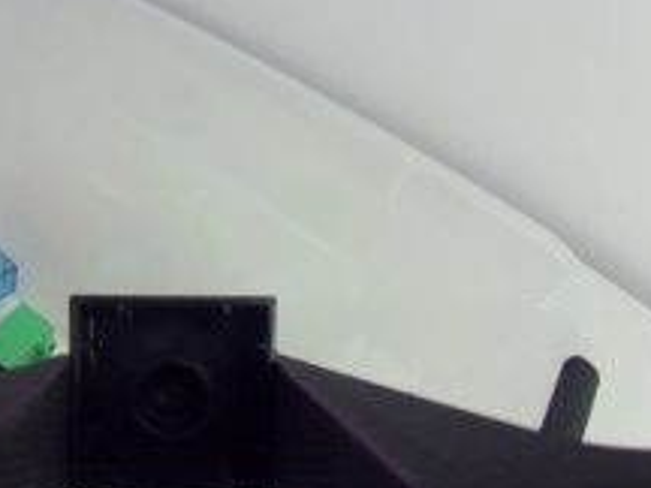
1. Tell me the distance from the viewpoint to the black brick at column 170, row 393. [inches]
4.0
2. I want the depth gap: how far behind point column 408, row 242 is point column 480, row 37? [inches]
9.1
3. Point column 366, row 13 — depth? [inches]
18.4
4. Tell me how far it is between point column 372, row 209 and the black brick at column 170, row 393. [inches]
4.7
5. How far away does point column 97, row 332 sit from the point where this was shot? [inches]
3.9
6. Estimate how far from the lens point column 444, row 58 is. [inches]
18.2
7. Can you tell if point column 317, row 462 is more than 5.3 inches away from the camera? Write 1 for yes and 0 for no.
0
